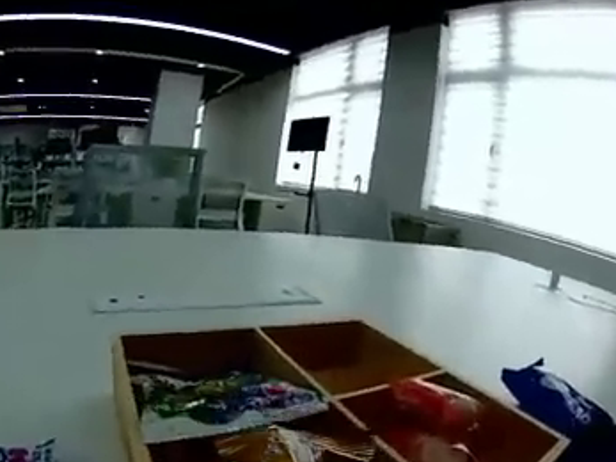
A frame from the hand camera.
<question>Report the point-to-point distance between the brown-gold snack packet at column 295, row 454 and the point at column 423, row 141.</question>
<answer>About 3042 millimeters</answer>
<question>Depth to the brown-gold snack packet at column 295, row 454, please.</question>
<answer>About 109 millimeters</answer>
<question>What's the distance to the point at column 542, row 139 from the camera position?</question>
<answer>About 2105 millimeters</answer>
